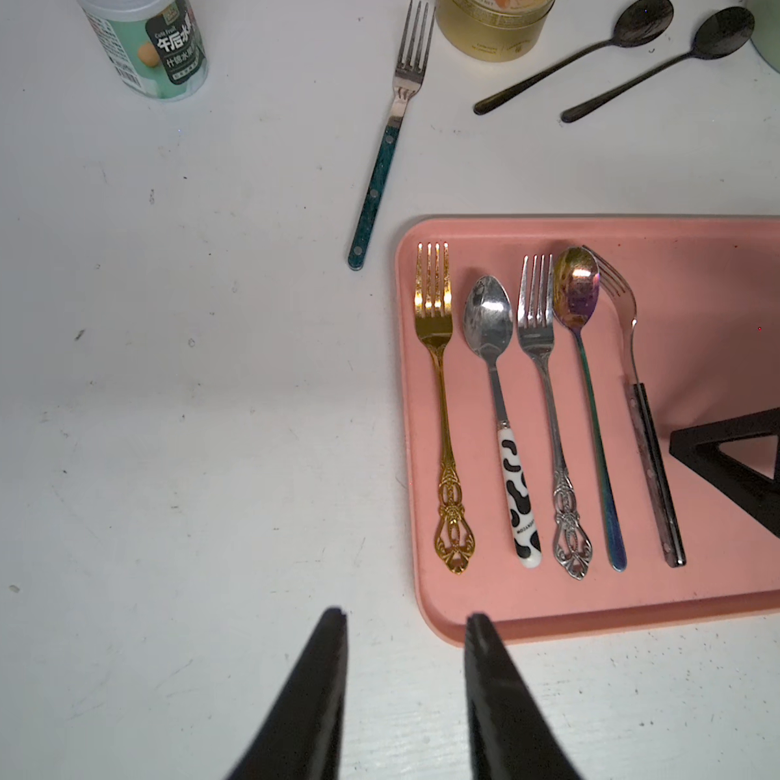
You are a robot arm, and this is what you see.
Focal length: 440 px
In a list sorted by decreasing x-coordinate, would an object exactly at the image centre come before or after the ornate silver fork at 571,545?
after
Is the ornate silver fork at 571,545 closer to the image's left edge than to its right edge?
no
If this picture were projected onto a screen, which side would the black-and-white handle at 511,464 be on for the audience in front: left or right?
right
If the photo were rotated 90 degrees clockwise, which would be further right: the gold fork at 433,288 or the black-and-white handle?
the gold fork
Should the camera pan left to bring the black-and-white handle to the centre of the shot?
no
